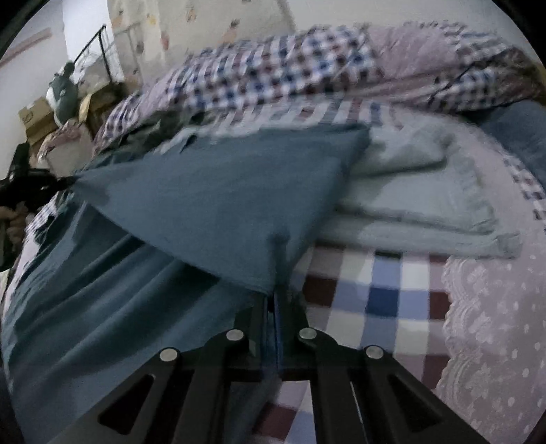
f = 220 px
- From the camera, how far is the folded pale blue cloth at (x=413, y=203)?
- about 16.9 cm
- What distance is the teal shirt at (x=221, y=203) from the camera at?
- about 16.3 cm
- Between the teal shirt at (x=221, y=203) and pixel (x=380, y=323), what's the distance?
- about 14.5 cm
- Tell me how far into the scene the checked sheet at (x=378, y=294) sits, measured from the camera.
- about 13.4 cm
